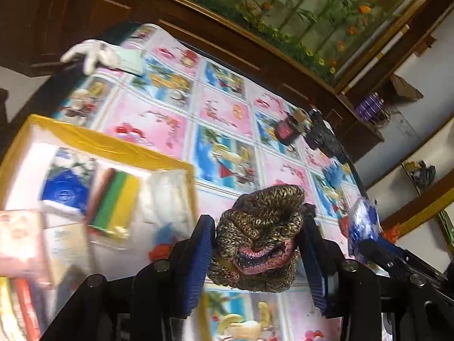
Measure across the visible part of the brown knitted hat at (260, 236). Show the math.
True span ≈ 3.8 cm
Endpoints: (215, 229), (295, 242)
Span in pixels = √((295 − 215)² + (242 − 229)²) = 81 px
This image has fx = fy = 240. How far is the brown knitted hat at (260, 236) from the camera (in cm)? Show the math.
Distance = focal length × true span ÷ span in pixels = 240 × 3.8 ÷ 81 = 11.3 cm
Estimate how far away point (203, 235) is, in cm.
10.0
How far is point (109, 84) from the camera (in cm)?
32.9
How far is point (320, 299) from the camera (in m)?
0.076
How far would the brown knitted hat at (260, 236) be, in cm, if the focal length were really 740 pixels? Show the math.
Distance = focal length × true span ÷ span in pixels = 740 × 3.8 ÷ 81 = 34.7 cm
